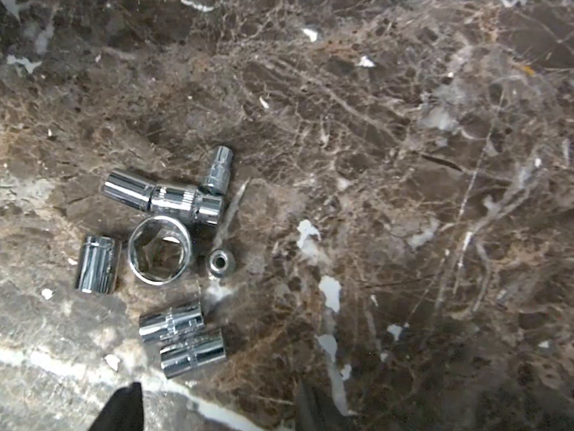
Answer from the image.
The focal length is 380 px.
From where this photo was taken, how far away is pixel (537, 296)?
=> The depth is 17.3cm.
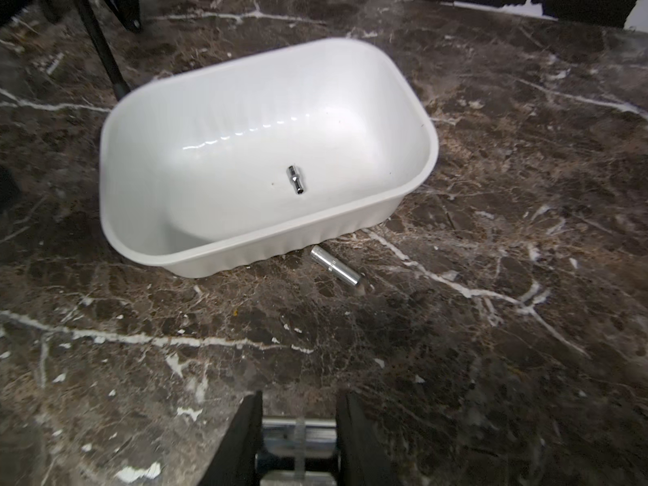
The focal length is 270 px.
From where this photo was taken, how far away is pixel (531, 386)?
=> The depth is 20.6cm.
